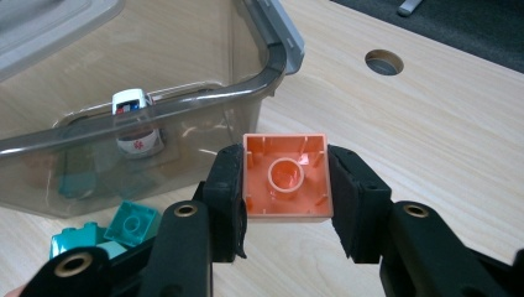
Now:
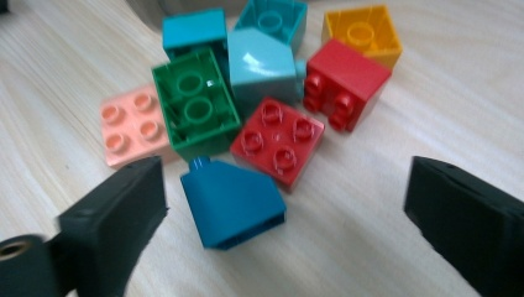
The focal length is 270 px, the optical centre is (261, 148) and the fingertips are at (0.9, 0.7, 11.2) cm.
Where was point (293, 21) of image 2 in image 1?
[146, 224]
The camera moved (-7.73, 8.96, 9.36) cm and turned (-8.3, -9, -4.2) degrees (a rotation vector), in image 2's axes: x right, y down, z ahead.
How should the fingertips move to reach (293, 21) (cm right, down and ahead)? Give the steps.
Same point in image 1: (146, 224)
Lens distortion: small
Without the rotation = (146, 224) rotated by (8.3, 9, 4.2) degrees = (192, 174)
Shift in y = 174 − 21 = 153 px
Pixels from centre = 174 − 148 = 26 px
Depth = (focal length × move down − pixels from centre × move ahead) ÷ shift = (270 × 8.96 − 26 × 9.36) ÷ 153 = (2419.2 − 243.36) ÷ 153 = 2175.84 ÷ 153 = 14.2 cm
Right of the camera = (x − centre x) × depth ÷ focal length = (293 − 261) × 14.2 ÷ 270 = 1.7 cm
Down from the camera = (y − centre y) × depth ÷ focal length = (21 − 148) × 14.2 ÷ 270 = -6.7 cm
From the fingertips = (right, down, depth) − fingertips = (1.7, -6.7, 14.2) − (0.9, 0.7, 11.2) = (0.8, -7.4, 3.0) cm
Between the fingers? no
